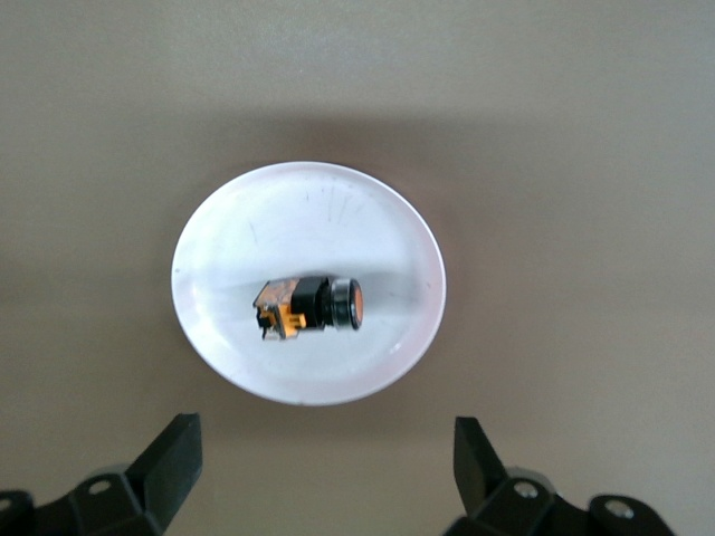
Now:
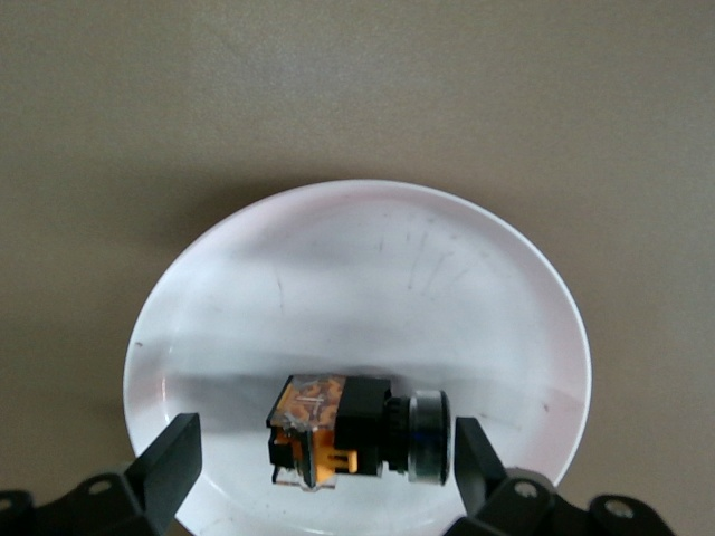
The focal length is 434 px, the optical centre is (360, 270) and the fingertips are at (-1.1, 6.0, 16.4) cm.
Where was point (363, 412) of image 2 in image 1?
[306, 293]
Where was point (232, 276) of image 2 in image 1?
[223, 226]
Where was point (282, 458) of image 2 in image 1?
[265, 324]
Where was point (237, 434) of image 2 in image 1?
[243, 319]
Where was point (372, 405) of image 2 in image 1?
[312, 289]
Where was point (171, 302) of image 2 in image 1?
[191, 245]
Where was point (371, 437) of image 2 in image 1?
[311, 306]
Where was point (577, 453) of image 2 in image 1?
[443, 313]
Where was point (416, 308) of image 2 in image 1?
[335, 232]
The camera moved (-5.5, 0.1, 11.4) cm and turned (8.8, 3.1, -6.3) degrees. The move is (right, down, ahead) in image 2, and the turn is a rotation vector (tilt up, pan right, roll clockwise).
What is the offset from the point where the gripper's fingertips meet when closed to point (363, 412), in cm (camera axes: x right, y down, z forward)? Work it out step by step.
Same point in image 1: (306, 293)
Lens distortion: small
Without the rotation = (306, 293) rotated by (-8.8, -3.1, 6.3) degrees = (275, 354)
Disparity in x = 275 − 363 = -88 px
Pixels from centre = 275 − 360 = -85 px
Depth = (focal length × move right − pixels from centre × move ahead) ÷ disparity = (434 × (-5.5) − (-85) × 11.4) ÷ (-88) = (-2387 − (-969)) ÷ (-88) = -1418 ÷ (-88) = 16.1 cm
Right of the camera = (x − centre x) × depth ÷ focal length = (363 − 360) × 16.1 ÷ 434 = 0.1 cm
Down from the camera = (y − centre y) × depth ÷ focal length = (412 − 270) × 16.1 ÷ 434 = 5.3 cm
From the fingertips = (right, down, depth) − fingertips = (0.1, 5.3, 16.1) − (-1.1, 6.0, 16.4) = (1.2, -0.7, -0.3) cm
Between the fingers? yes
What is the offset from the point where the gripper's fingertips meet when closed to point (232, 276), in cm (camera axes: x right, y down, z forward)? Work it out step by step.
Same point in image 1: (223, 226)
Lens distortion: small
Without the rotation = (223, 226) rotated by (-8.8, -3.1, 6.3) degrees = (200, 276)
Disparity in x = 200 − 232 = -32 px
Pixels from centre = 200 − 360 = -160 px
Depth = (focal length × move right − pixels from centre × move ahead) ÷ disparity = (434 × (-5.5) − (-160) × 11.4) ÷ (-32) = (-2387 − (-1824)) ÷ (-32) = -563 ÷ (-32) = 17.6 cm
Right of the camera = (x − centre x) × depth ÷ focal length = (232 − 360) × 17.6 ÷ 434 = -5.2 cm
Down from the camera = (y − centre y) × depth ÷ focal length = (276 − 270) × 17.6 ÷ 434 = 0.2 cm
From the fingertips = (right, down, depth) − fingertips = (-5.2, 0.2, 17.6) − (-1.1, 6.0, 16.4) = (-4.1, -5.8, 1.2) cm
Between the fingers? no
